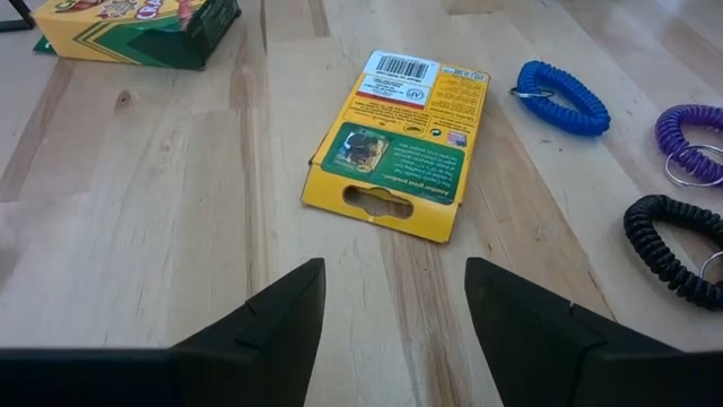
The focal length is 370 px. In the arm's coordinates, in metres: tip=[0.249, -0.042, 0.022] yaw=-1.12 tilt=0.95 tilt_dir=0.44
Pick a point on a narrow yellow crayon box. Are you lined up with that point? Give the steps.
Narrow yellow crayon box: pixel (392, 156)
Spot straight below the gripper: (390, 310)
Gap right in the image ≈ 0.003 m
Gap up in the image ≈ 0.071 m
Image right, in the arm's axes = (cos(yaw), sin(yaw)) = (cos(-1.12), sin(-1.12)) = (0.436, -0.900)
Image up, in the arm's axes = (-sin(yaw), cos(yaw)) = (0.900, 0.436)
Move = gap right × image right + gap up × image up = 0.003 × (0.436, -0.900) + 0.071 × (0.900, 0.436) = (0.065, 0.028) m
New position = tip + move = (0.249, -0.042) + (0.065, 0.028) = (0.314, -0.014) m
Distance to move = √(0.065² + 0.028²) = 0.071 m
Lined up (within 0.02 m)? 0.071 ≥ 0.02, so no
